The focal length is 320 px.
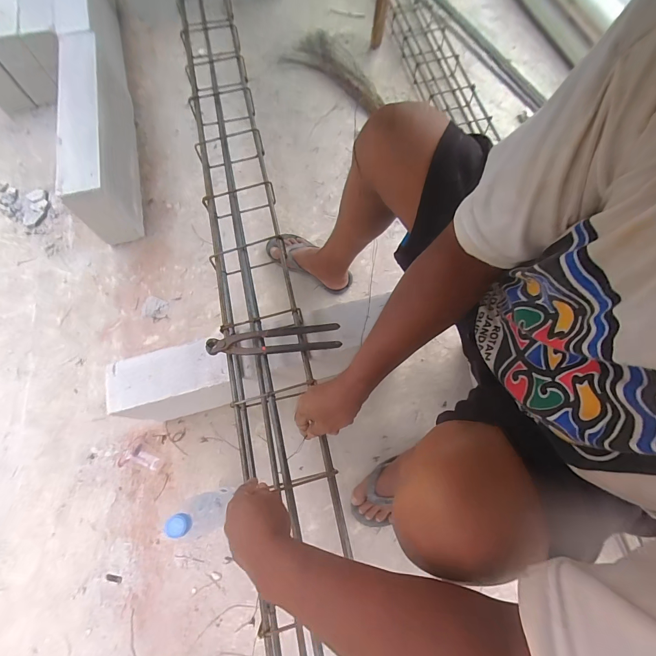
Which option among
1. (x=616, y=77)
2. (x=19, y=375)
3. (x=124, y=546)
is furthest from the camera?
(x=19, y=375)

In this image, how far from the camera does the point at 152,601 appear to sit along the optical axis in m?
0.662

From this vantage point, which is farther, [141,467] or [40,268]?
[40,268]

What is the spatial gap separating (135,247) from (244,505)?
894 mm

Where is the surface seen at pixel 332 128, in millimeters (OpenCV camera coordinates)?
(19, -674, 1096)

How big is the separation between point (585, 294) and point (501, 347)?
0.125 m

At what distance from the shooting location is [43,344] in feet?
2.871

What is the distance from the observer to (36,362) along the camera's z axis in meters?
0.859

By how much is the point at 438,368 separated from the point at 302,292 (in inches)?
15.80

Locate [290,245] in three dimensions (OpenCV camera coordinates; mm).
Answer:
(-101, -227, 893)

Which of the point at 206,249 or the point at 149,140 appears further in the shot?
the point at 149,140

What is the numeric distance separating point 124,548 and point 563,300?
3.022 feet

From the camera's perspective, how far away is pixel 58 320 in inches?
35.26

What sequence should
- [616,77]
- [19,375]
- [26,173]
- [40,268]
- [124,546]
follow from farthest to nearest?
[26,173] > [40,268] > [19,375] > [124,546] > [616,77]

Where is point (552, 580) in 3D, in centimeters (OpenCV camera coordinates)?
(13.7, 15.4, 19.4)

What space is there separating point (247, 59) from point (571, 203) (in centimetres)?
143.8

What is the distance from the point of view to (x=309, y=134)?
1106 millimetres

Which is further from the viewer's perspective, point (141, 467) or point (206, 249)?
point (206, 249)

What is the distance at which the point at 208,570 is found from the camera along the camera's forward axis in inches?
26.82

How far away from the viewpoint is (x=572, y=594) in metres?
0.180

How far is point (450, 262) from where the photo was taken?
364 millimetres

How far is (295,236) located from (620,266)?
2.635 feet

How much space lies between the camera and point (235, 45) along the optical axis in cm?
88.1
